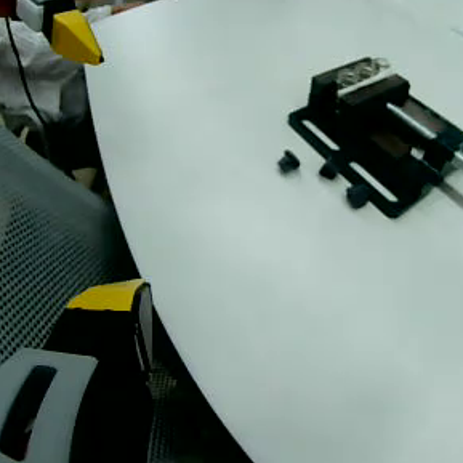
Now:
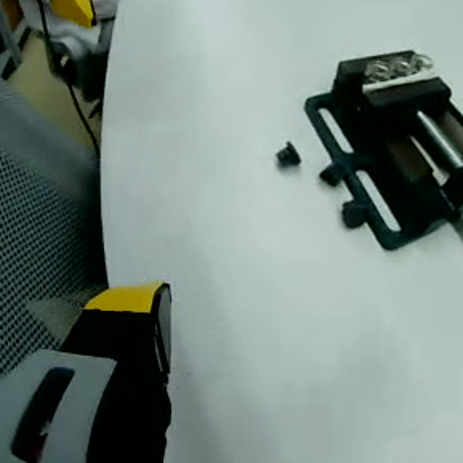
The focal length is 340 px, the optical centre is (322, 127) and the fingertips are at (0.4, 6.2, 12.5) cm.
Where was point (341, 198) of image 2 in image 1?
[342, 187]
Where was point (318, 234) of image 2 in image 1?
[328, 220]
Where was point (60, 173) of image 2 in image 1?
[79, 221]
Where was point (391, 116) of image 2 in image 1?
[366, 111]
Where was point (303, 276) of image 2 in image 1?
[329, 254]
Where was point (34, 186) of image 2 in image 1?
[58, 235]
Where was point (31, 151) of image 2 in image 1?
[51, 203]
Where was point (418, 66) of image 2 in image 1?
[378, 68]
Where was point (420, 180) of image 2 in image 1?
[404, 156]
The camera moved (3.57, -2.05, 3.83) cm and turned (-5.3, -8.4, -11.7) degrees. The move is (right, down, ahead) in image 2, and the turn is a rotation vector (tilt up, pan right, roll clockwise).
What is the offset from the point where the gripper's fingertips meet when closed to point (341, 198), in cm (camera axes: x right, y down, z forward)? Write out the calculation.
In image 1: (342, 187)
Lens distortion: small
With the camera's turn undone = (342, 187) rotated by (5.3, 8.4, 11.7) degrees = (382, 164)
Disparity in x = 382 - 341 = 41 px
Pixels from centre = 382 - 322 = 60 px
Depth = (focal length · move right - pixels from centre · move ahead) / disparity = (340 · 3.57 - 60 · 3.83) / 41 = (1213.8 - 229.8) / 41 = 984 / 41 = 24.0 cm
Right of the camera = (x - centre x) · depth / focal length = (341 - 322) · 24.0 / 340 = 1.3 cm
Down from the camera = (y - centre y) · depth / focal length = (198 - 127) · 24.0 / 340 = 5.0 cm
From the fingertips = (right, down, depth) - fingertips = (1.3, 5.0, 24.0) - (0.4, 6.2, 12.5) = (0.9, -1.2, 11.5) cm
Between the fingers? no
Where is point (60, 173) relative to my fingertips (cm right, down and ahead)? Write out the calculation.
In image 1: (79, 221)
Lens distortion: too large to triangulate
Estimated depth ≈ 20.6 cm
Right of the camera ≈ -20.5 cm
Down from the camera ≈ 3.6 cm
From the fingertips = (right, down, depth) - fingertips = (-20.5, 3.6, 20.6) - (0.4, 6.2, 12.5) = (-20.9, -2.6, 8.1) cm
Between the fingers? no
